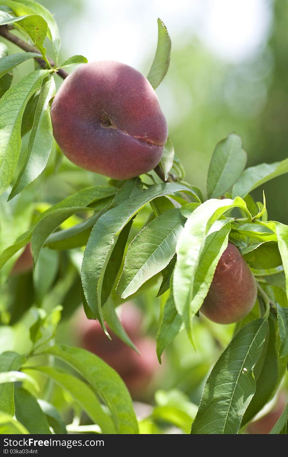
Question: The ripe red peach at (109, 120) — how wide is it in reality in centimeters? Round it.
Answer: 7 centimeters

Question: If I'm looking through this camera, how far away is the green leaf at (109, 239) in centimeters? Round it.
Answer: 37 centimeters

